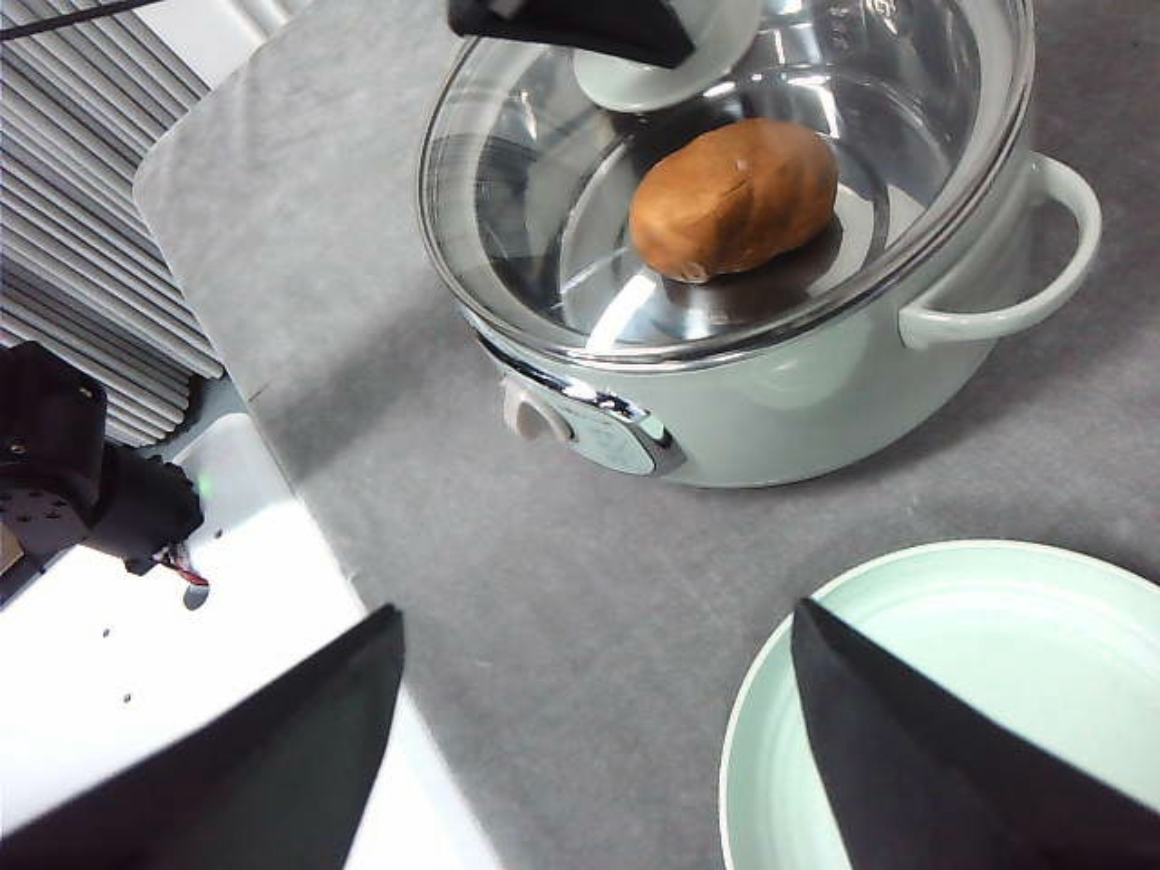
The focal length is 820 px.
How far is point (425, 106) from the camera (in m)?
0.609
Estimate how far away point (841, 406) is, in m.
0.310
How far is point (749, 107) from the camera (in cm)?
41.9
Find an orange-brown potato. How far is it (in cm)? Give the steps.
Position in the image: (734, 198)
Endpoints: (635, 248), (830, 150)
Size in the image = sqrt((830 - 635)^2 + (248 - 150)^2) = 218 px
Real size: about 9.3 cm
Distance = focal length * real size / size in the image = 820 * 9.3 / 218 = 35.0 cm
